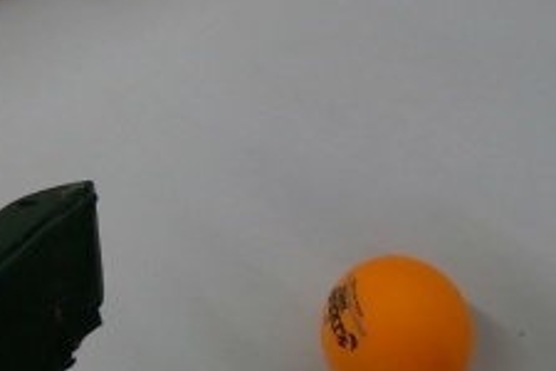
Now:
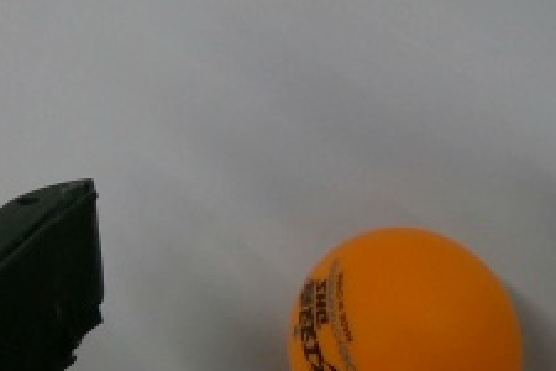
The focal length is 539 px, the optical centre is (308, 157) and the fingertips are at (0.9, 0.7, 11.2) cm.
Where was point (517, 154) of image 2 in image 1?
[477, 217]
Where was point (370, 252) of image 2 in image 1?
[374, 267]
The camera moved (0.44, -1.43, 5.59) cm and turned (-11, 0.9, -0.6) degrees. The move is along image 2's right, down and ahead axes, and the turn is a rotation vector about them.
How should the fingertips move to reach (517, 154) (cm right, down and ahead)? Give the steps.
Same point in image 1: (477, 217)
Lens distortion: small
With the camera's turn undone = (477, 217) rotated by (11, -0.9, 0.6) degrees = (467, 115)
Disparity in x = 467 - 517 = -50 px
Pixels from centre = 467 - 308 = 159 px
Depth = (focal length × move right - pixels from centre × move ahead) / disparity = (539 × 0.44 - 159 × 5.59) / (-50) = (237.16 - 888.81) / (-50) = -651.65 / (-50) = 13.0 cm
Right of the camera = (x - centre x) × depth / focal length = (517 - 308) × 13.0 / 539 = 5.0 cm
Down from the camera = (y - centre y) × depth / focal length = (154 - 157) × 13.0 / 539 = -0.1 cm
Offset = (right, down, depth) - fingertips = (5.0, -0.1, 13.0) - (0.9, 0.7, 11.2) = (4.1, -0.8, 1.8) cm
Would the fingertips close on that exact spot? no
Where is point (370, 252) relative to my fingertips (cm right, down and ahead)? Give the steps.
Same point in image 1: (374, 267)
Lens distortion: small
With the camera's turn undone = (374, 267) rotated by (11, -0.9, 0.6) degrees = (364, 163)
Disparity in y = 163 - 252 = -89 px
Pixels from centre = 163 - 157 = 6 px
Depth = (focal length × move down - pixels from centre × move ahead) / disparity = (539 × (-1.43) - 6 × 5.59) / (-89) = (-770.77 - 33.54) / (-89) = -804.31 / (-89) = 9.0 cm
Right of the camera = (x - centre x) × depth / focal length = (370 - 308) × 9.0 / 539 = 1.0 cm
Down from the camera = (y - centre y) × depth / focal length = (252 - 157) × 9.0 / 539 = 1.6 cm
Offset = (right, down, depth) - fingertips = (1.0, 1.6, 9.0) - (0.9, 0.7, 11.2) = (0.1, 0.9, -2.2) cm
Would the fingertips close on that exact spot? yes
